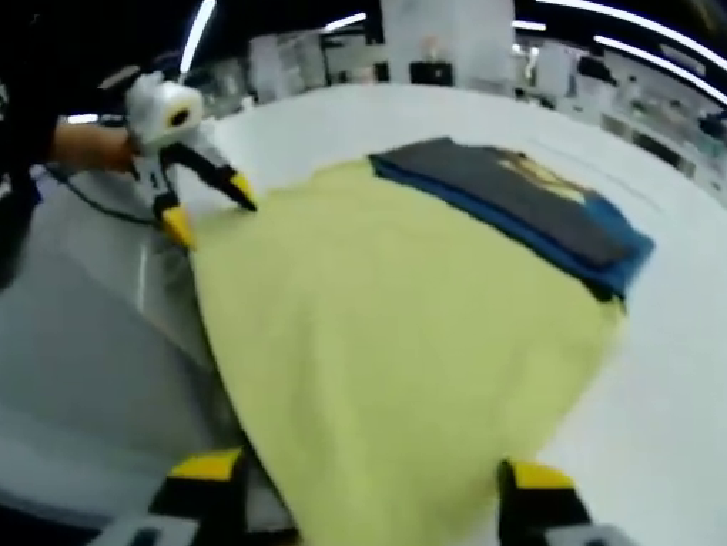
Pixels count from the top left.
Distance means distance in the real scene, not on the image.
From pixel (307, 402) to pixel (197, 213) it is 32.6 cm.
The camera sees pixel (444, 315) at a depth of 17.1 cm.
The range from the camera to pixel (317, 358) is 15.7 cm.
From pixel (444, 315) to pixel (342, 113) it is 74.3 cm.
Comparing how far pixel (342, 113) and pixel (558, 191) are from the camera, the nearer is pixel (558, 191).
